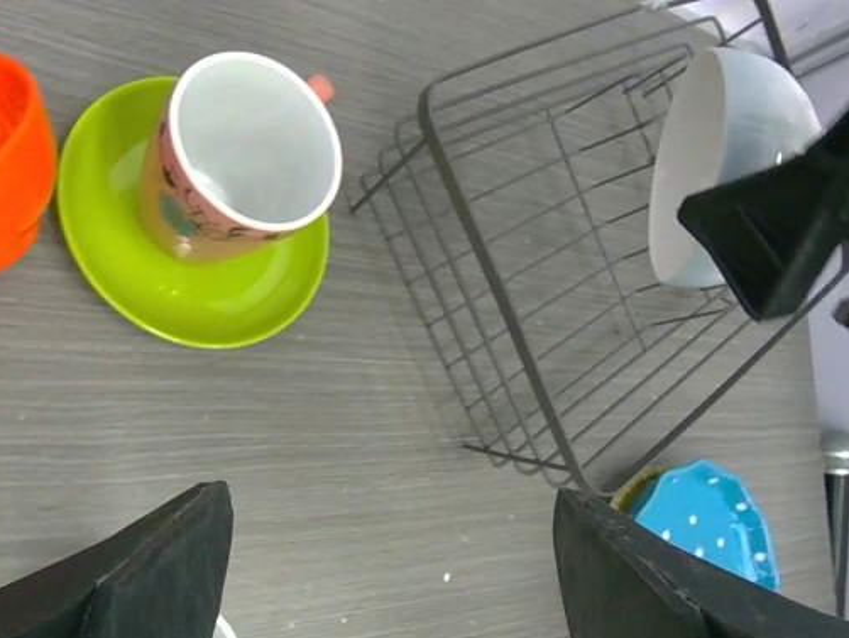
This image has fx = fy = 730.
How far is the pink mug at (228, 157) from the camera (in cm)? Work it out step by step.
True size ≈ 8.8 cm
Opposite edges: (146, 157), (340, 157)
Size in pixels = 340 − 146 = 194 px
Depth = focal length × true size / size in pixels = 730 × 8.8 / 194 = 33.1 cm
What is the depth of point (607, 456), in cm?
59.0
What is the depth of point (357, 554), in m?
0.450
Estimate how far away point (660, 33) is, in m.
0.689
